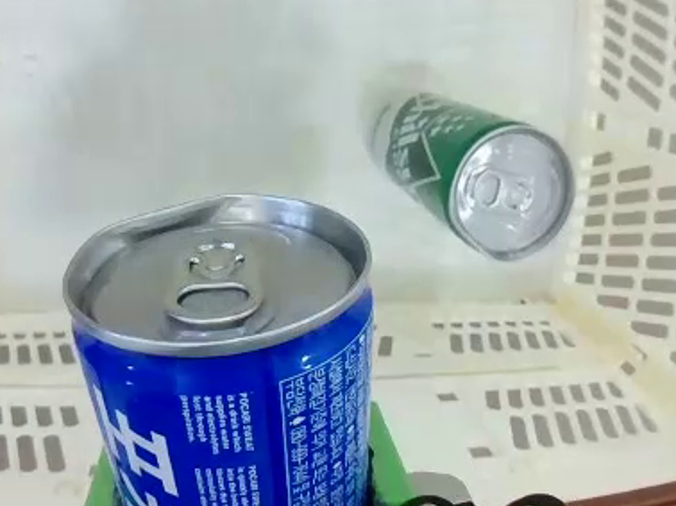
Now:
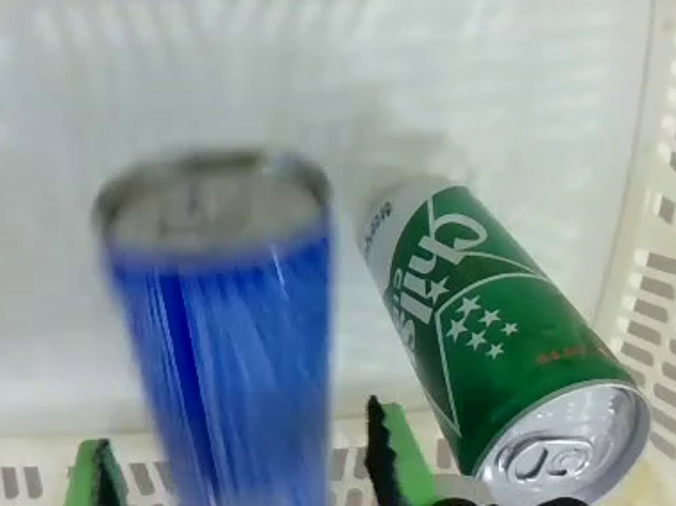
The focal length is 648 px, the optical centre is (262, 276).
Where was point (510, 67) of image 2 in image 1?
[473, 16]
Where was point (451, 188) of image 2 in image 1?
[433, 93]
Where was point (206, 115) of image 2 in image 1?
[261, 38]
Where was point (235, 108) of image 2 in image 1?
[282, 34]
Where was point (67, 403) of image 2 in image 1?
hidden
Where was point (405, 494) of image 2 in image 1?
on the gripper
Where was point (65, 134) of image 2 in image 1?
[160, 46]
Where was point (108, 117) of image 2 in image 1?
[192, 35]
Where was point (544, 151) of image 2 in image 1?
[502, 79]
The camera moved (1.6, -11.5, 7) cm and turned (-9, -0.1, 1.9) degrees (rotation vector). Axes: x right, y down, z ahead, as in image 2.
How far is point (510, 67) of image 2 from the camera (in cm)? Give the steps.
Same point in image 1: (473, 16)
Lens distortion: too large to triangulate
Depth by eye: about 22.7 cm
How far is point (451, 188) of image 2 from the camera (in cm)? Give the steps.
Same point in image 1: (433, 93)
Lens distortion: too large to triangulate
Depth by eye: about 24.0 cm
